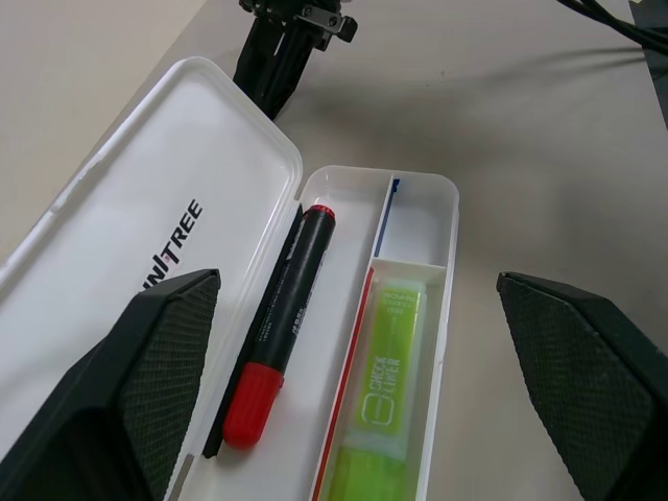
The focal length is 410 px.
1. How far back from the lens is the stubby lime-green highlighter at (385, 386) (centimeters)? No need to be exact. Return JSON.
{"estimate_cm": 16}
2. How far is the stubby lime-green highlighter at (385, 386) to point (237, 309) (centimeters)? No need to be exact. Return JSON.
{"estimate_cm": 7}
3. From this vantage point, how far off is point (145, 267) (centimeters)? No need to be exact. Return JSON.
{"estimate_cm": 14}
4. From where the camera stands, is point (237, 309) or point (528, 290) closer? Return JSON.
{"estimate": "point (528, 290)"}
